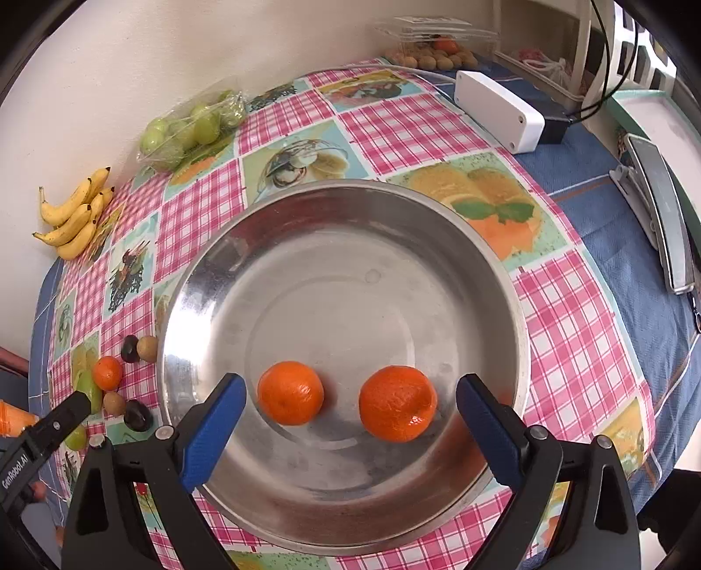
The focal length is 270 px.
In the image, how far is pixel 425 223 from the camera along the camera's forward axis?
6.31 inches

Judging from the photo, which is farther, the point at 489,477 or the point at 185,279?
the point at 185,279

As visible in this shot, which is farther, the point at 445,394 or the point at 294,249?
the point at 294,249

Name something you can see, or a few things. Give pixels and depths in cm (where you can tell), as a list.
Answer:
- steel bowl [342, 219]: 18.8 cm
- metal clip [657, 211]
- white box [497, 110]: 18.2 cm

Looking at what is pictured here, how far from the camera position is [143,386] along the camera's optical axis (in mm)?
190

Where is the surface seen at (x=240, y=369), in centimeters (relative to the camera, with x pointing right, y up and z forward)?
(-7.7, -4.8, 17.6)

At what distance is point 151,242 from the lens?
0.837 feet

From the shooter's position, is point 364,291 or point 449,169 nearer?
point 364,291

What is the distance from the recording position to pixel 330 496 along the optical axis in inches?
5.22

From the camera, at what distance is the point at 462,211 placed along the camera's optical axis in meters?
0.184

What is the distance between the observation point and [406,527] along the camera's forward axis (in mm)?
96

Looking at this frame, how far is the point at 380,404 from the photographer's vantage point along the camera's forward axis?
0.395 feet

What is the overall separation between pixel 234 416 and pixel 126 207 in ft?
1.476

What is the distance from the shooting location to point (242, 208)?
234 mm

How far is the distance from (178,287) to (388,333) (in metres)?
0.157

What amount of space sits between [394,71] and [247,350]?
0.421m

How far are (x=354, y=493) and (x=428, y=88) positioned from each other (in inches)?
16.41

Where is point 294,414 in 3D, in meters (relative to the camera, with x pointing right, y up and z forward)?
(-0.029, -0.059, 0.131)
